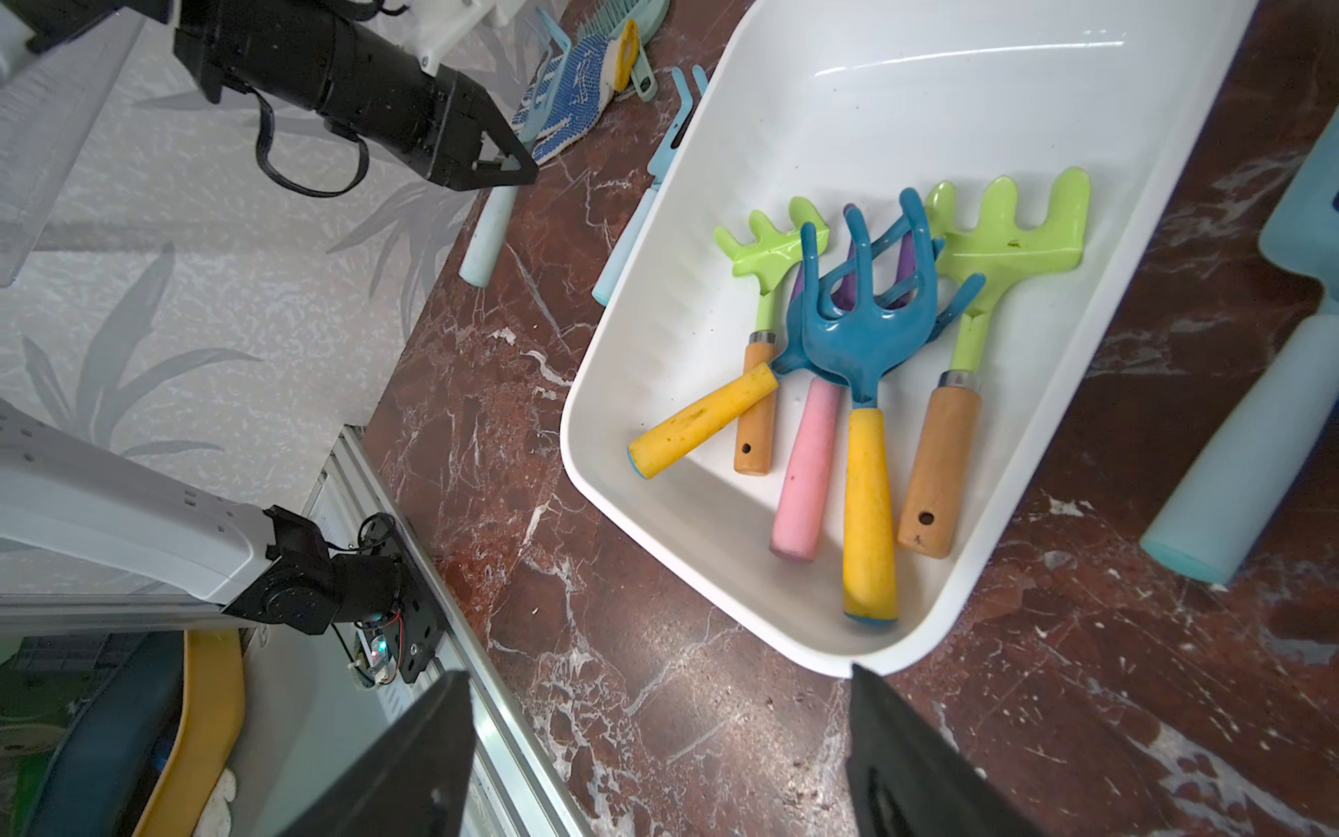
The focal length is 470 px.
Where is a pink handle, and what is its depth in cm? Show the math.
Pixel: (797, 527)
Endpoints: (789, 558), (832, 384)
Apparent span = sqrt((832 - 789)^2 + (558 - 384)^2) = 179 px
Real span: about 9.8 cm
Depth = focal length * real span / apparent span = 470 * 9.8 / 179 = 25.7 cm
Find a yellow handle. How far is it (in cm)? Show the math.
Pixel: (667, 443)
Endpoints: (633, 465), (772, 373)
Apparent span = sqrt((772 - 633)^2 + (465 - 373)^2) = 167 px
Real span: about 10.0 cm
Depth = focal length * real span / apparent span = 470 * 10.0 / 167 = 28.1 cm
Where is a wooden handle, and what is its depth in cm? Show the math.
Pixel: (932, 507)
Endpoints: (921, 553), (958, 387)
Apparent span = sqrt((958 - 921)^2 + (553 - 387)^2) = 170 px
Real span: about 7.9 cm
Depth = focal length * real span / apparent span = 470 * 7.9 / 170 = 21.8 cm
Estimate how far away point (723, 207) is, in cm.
35.3
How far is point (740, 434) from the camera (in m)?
0.298
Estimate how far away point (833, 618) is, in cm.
23.9
